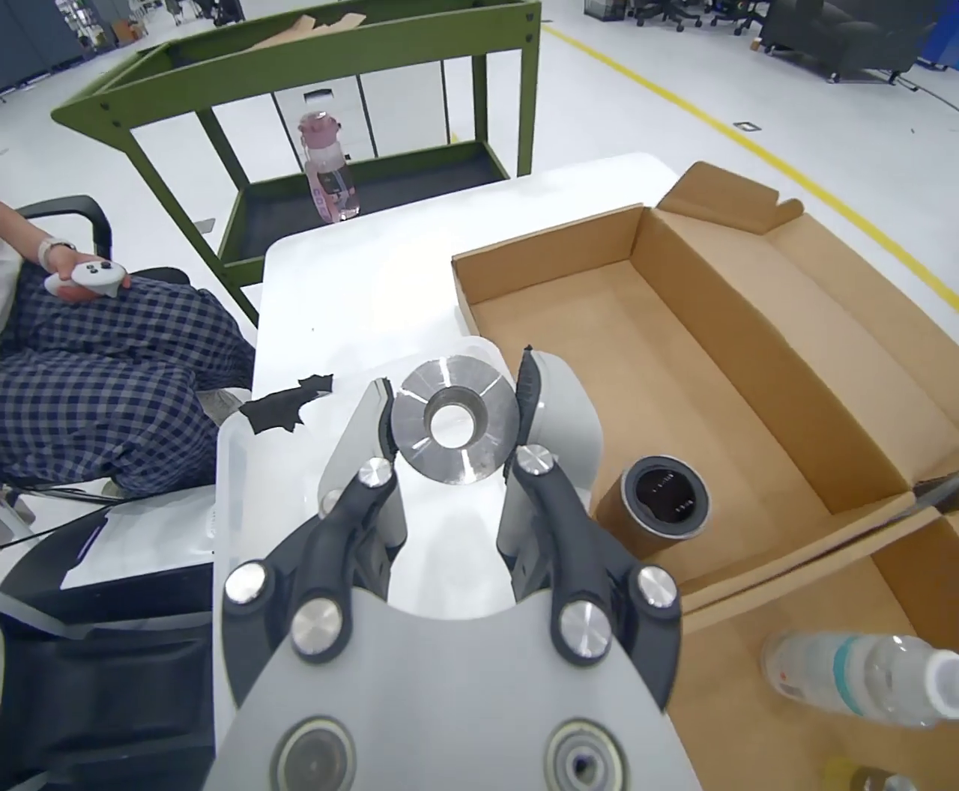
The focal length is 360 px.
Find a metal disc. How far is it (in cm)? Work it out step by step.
Position in the image: (461, 380)
Edges: (446, 357), (465, 483)
Apparent size = √((465 - 446)² + (483 - 357)²) = 127 px
True size ≈ 4.0 cm
Depth = focal length · true size / apparent size = 360 · 4.0 / 127 = 11.3 cm
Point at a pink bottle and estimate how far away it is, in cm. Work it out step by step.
Position in the image: (327, 171)
Edges: (306, 171), (346, 161)
Apparent size = √((346 - 306)² + (171 - 161)²) = 41 px
True size ≈ 8.9 cm
Depth = focal length · true size / apparent size = 360 · 8.9 / 41 = 78.1 cm
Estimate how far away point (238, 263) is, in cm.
70.4
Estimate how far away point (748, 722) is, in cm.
18.8
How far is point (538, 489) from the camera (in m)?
0.084
